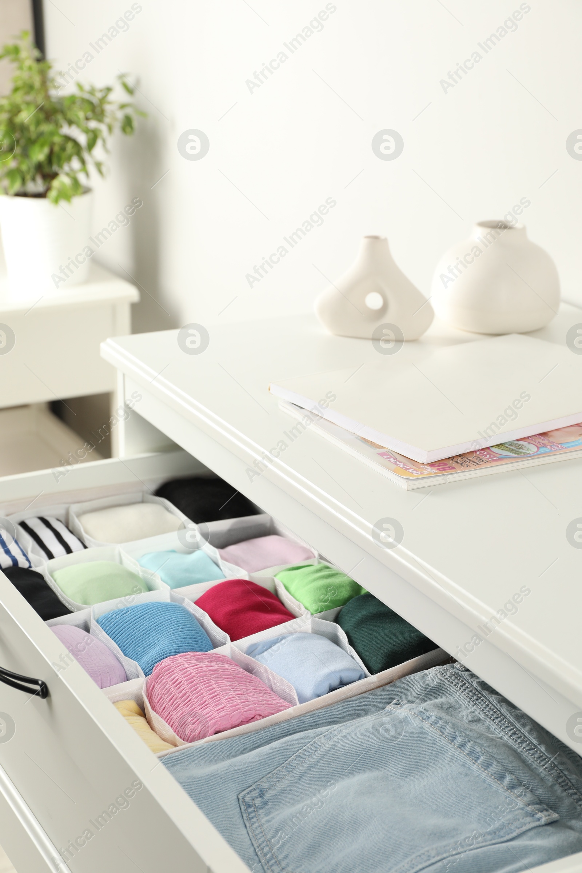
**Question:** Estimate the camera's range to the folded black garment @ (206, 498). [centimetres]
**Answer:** That's 122.0cm.

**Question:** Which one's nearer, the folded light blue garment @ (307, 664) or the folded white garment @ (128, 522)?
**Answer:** That would be the folded light blue garment.

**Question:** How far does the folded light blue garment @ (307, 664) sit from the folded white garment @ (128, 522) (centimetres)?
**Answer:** That's roughly 28.6cm.

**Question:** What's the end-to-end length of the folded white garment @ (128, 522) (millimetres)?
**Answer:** I'd put the folded white garment @ (128, 522) at 94mm.

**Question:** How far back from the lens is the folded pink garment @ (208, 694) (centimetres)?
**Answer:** Depth: 92.3cm.

